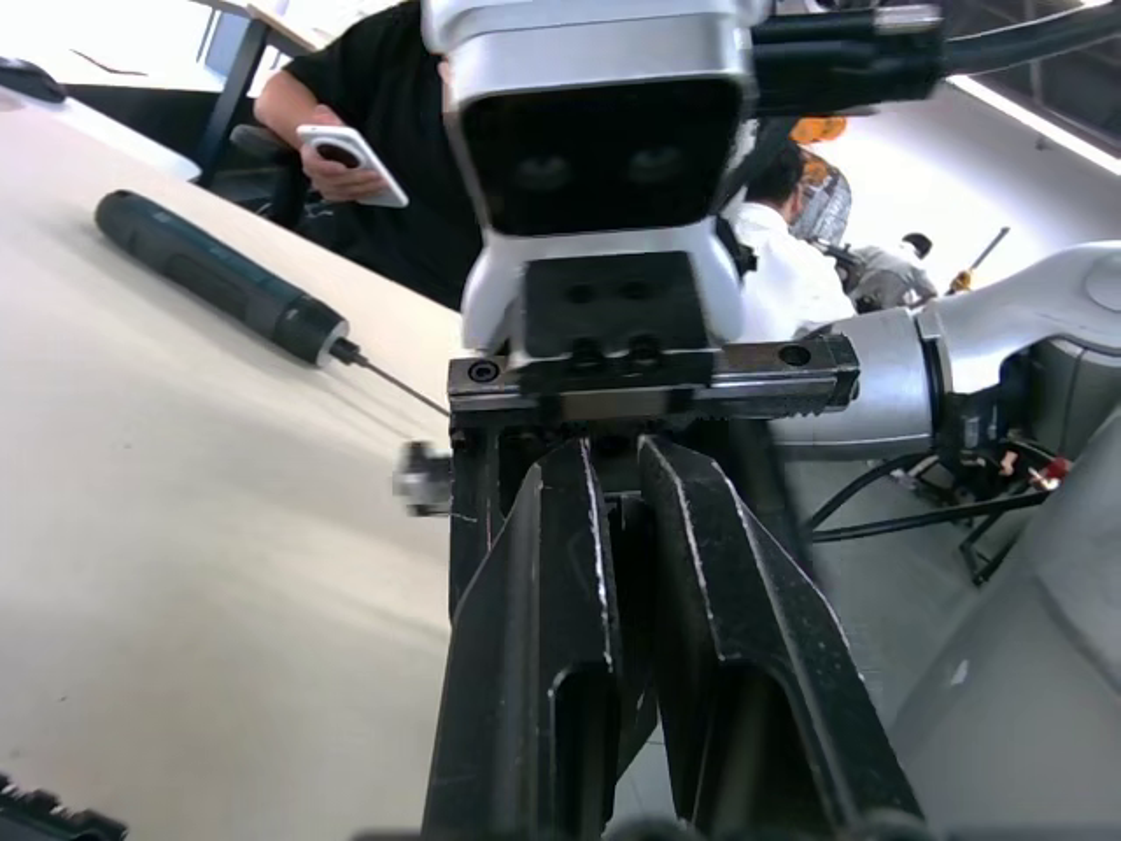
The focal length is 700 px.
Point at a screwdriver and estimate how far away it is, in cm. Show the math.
Position in the image: (172, 246)
Endpoints: (258, 332), (288, 283)
Size in pixels = sqrt((288 - 258)^2 + (332 - 283)^2) = 57 px
Real size ≈ 3.6 cm
Depth = focal length * real size / size in pixels = 700 * 3.6 / 57 = 44.2 cm
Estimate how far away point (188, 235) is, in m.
0.424
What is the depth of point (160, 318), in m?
0.392
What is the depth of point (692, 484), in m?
0.078
